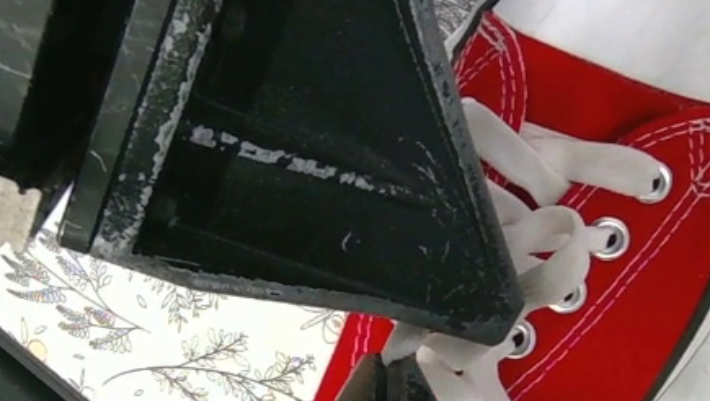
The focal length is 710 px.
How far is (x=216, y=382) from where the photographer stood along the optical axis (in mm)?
246

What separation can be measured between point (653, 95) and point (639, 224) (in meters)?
0.029

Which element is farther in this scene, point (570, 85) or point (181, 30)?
point (570, 85)

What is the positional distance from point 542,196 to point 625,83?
31 millimetres

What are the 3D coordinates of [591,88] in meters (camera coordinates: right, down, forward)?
(0.055, -0.026, 0.165)

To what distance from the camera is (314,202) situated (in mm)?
121

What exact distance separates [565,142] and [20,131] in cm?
11.9

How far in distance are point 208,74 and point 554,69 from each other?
0.091 metres

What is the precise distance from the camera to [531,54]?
0.556ft

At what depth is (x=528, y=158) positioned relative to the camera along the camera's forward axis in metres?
0.165

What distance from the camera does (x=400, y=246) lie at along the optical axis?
12.8cm

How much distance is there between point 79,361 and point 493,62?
19.4 cm

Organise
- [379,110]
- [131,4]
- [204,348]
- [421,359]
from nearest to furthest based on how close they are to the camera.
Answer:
[131,4], [379,110], [421,359], [204,348]

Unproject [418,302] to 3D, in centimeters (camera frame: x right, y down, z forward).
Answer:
(1.2, 1.9, 13.2)

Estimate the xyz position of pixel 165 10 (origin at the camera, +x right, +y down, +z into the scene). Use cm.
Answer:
(-2.4, -2.4, 9.4)

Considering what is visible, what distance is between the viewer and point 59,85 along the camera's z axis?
9.3 cm

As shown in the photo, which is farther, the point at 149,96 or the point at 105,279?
the point at 105,279

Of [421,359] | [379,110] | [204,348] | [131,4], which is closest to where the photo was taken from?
[131,4]

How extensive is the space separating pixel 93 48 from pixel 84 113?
10 millimetres

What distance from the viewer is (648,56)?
160 millimetres

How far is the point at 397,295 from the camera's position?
5.14 inches

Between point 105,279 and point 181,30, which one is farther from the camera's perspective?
point 105,279

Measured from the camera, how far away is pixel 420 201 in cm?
12.6
